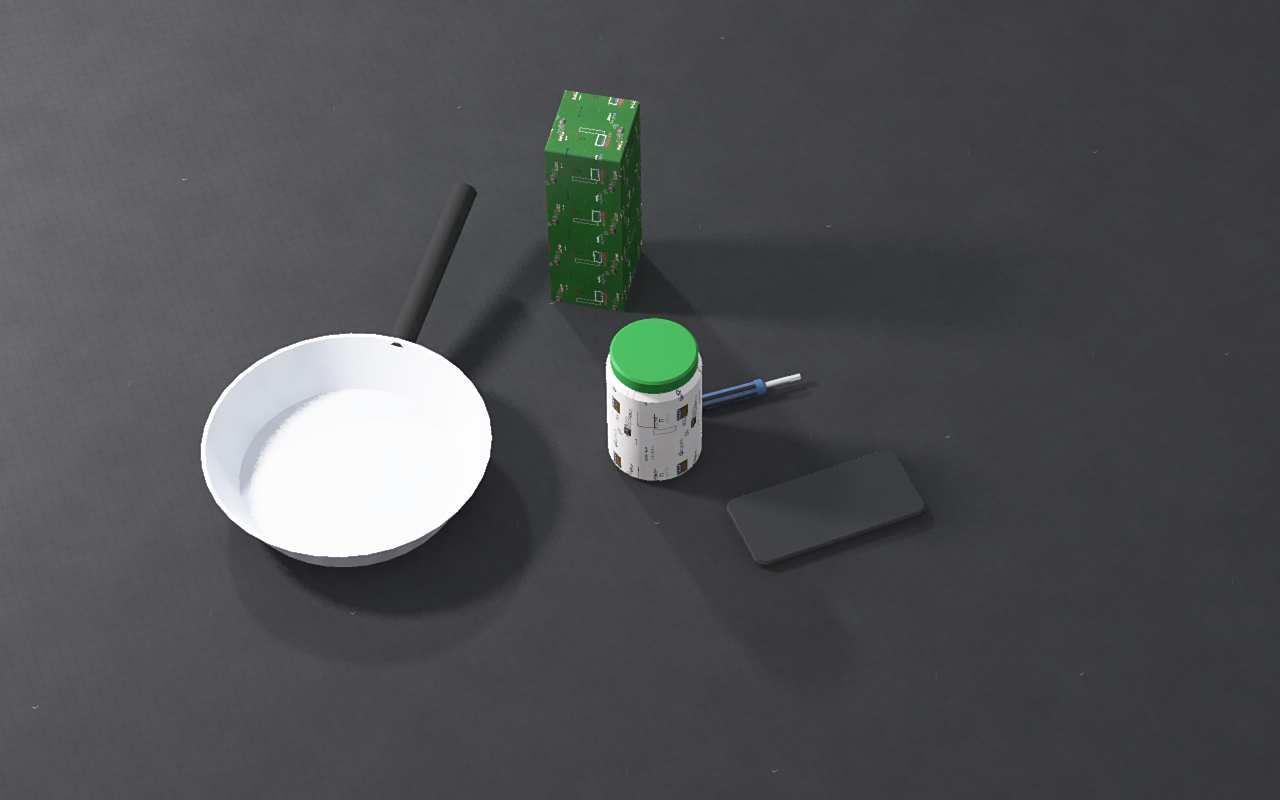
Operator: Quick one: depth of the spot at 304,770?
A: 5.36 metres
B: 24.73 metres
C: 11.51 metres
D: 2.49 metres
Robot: D
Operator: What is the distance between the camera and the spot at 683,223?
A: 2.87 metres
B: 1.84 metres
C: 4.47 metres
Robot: A
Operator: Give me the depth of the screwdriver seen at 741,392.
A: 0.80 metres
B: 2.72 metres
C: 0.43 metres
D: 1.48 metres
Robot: B
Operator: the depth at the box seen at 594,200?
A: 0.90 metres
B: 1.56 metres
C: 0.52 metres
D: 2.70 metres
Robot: D
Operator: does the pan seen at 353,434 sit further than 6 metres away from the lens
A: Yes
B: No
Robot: B
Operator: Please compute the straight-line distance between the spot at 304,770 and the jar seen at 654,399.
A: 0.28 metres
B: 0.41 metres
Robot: B
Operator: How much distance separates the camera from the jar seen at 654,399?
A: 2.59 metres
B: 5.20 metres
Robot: A
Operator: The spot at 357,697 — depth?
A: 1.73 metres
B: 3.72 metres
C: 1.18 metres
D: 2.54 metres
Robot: D
